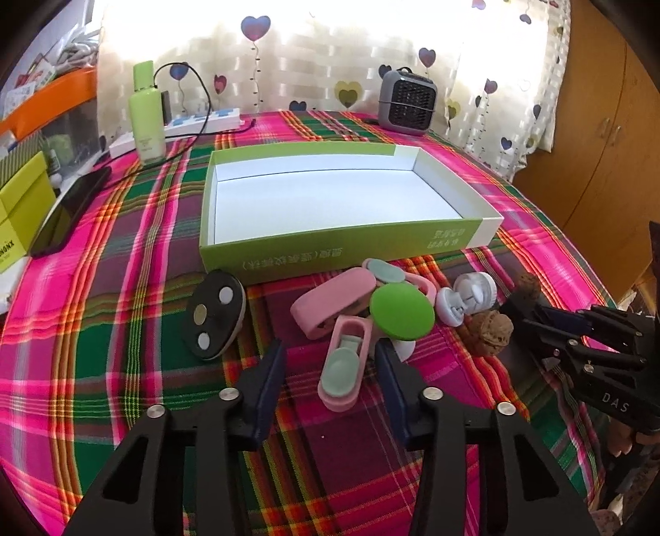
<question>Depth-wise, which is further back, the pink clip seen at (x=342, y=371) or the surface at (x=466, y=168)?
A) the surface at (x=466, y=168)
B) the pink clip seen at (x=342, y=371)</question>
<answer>A)</answer>
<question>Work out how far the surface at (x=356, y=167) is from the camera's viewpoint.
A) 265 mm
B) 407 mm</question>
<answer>A)</answer>
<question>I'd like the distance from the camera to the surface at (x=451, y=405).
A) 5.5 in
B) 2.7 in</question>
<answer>B)</answer>
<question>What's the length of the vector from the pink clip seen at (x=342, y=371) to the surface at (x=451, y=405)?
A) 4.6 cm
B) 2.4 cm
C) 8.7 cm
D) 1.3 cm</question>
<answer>A)</answer>
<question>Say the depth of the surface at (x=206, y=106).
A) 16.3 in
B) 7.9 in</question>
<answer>A)</answer>
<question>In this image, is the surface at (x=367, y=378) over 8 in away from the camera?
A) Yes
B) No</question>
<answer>B)</answer>
